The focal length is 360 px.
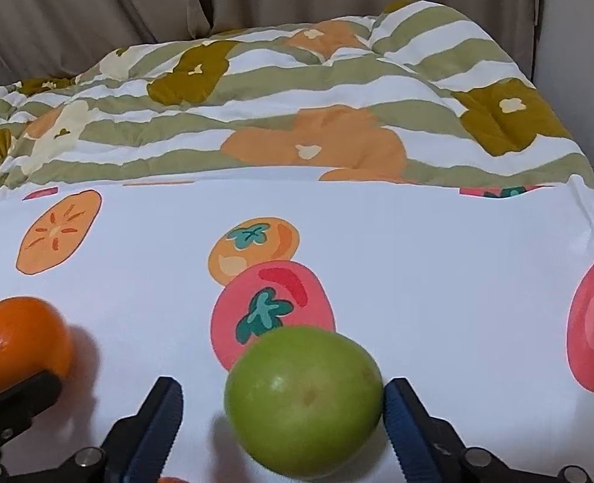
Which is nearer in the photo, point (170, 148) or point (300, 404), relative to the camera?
point (300, 404)

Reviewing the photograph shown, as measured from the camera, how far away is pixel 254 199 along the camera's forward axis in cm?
21.6

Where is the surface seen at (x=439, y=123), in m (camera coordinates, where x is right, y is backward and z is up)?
(0.216, -0.507, 0.185)

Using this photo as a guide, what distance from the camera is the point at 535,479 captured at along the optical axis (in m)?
0.059

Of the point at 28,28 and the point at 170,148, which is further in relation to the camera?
the point at 28,28

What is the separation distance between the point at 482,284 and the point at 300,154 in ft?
1.318

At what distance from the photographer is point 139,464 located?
2.53 inches

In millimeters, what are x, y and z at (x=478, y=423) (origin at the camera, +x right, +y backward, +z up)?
(72, -115, -68)

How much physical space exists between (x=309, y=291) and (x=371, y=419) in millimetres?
79

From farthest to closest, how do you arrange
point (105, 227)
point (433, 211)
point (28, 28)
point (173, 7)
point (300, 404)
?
point (28, 28) → point (173, 7) → point (105, 227) → point (433, 211) → point (300, 404)

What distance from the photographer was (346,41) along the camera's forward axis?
2.703 ft

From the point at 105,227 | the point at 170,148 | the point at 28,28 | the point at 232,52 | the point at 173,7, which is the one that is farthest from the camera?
the point at 28,28

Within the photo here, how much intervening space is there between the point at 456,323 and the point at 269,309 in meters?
0.085

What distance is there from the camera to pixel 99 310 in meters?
0.179

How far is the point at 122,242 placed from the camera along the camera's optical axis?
0.692 ft

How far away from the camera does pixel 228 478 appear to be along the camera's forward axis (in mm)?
116

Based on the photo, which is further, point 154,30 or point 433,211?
point 154,30

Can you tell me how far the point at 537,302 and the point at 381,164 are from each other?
14.17 inches

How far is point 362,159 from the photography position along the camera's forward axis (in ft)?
1.597

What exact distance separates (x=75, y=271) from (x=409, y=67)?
762 millimetres

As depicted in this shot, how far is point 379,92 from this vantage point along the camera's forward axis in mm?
566

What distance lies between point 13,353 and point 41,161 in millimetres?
845

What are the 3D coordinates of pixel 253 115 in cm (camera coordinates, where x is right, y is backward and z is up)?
(-7.6, -62.5, 22.9)
